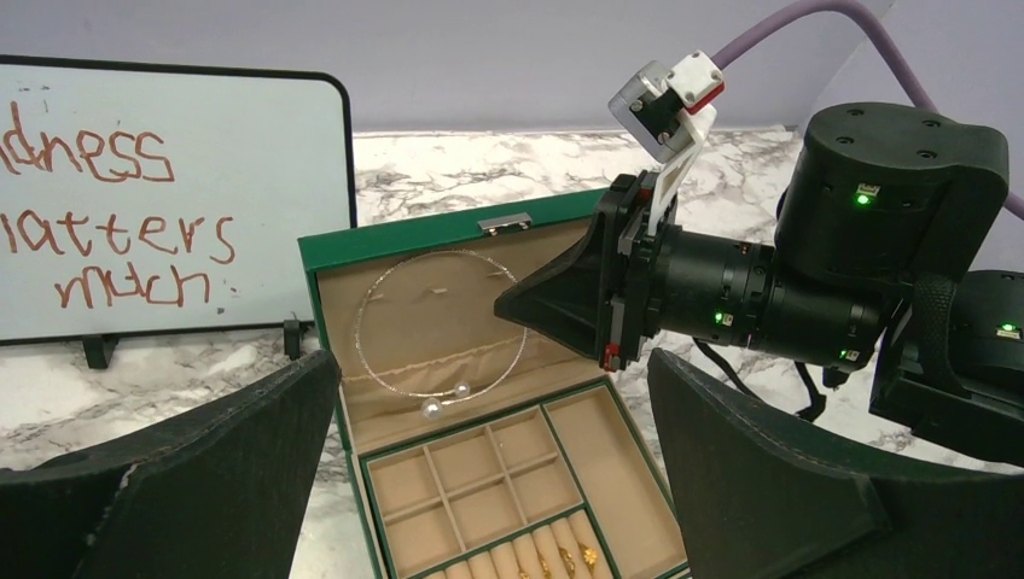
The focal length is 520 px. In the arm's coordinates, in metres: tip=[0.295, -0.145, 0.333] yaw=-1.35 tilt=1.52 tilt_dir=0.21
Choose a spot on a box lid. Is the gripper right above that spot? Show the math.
Box lid: at (435, 340)
Going straight down, the gripper lands at: (418, 555)
Gap right in the picture: about -0.007 m, after correcting for the viewing angle (in raw pixels, the point is right of the landing spot)
Gap up in the picture: about 0.124 m
Picture right, in the arm's axes = (cos(yaw), sin(yaw)) = (cos(-1.35), sin(-1.35)) = (0.219, -0.976)
Picture up, in the arm's axes = (-sin(yaw), cos(yaw)) = (0.976, 0.219)
Move = gap right * picture right + gap up * picture up = -0.007 * (0.219, -0.976) + 0.124 * (0.976, 0.219) = (0.119, 0.034) m
Target = tip + move = (0.295, -0.145) + (0.119, 0.034) = (0.414, -0.111) m
Distance to move = sqrt(0.119^2 + 0.034^2) = 0.124 m
Lined up (within 0.02 m)? 0.124 >= 0.02, so no
